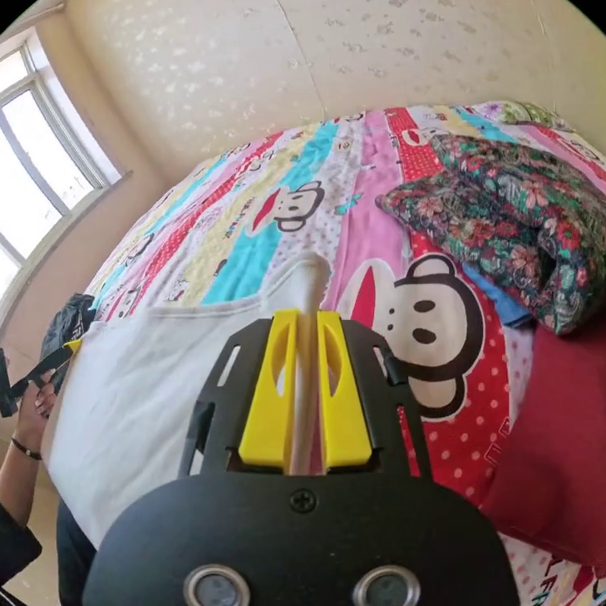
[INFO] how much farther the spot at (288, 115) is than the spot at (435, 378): 92.2 centimeters
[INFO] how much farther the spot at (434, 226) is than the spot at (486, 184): 6.6 centimeters
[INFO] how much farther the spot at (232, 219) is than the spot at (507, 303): 36.9 centimeters
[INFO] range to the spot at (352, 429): 6.2 centimeters
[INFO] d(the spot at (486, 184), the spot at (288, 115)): 137.5 centimeters
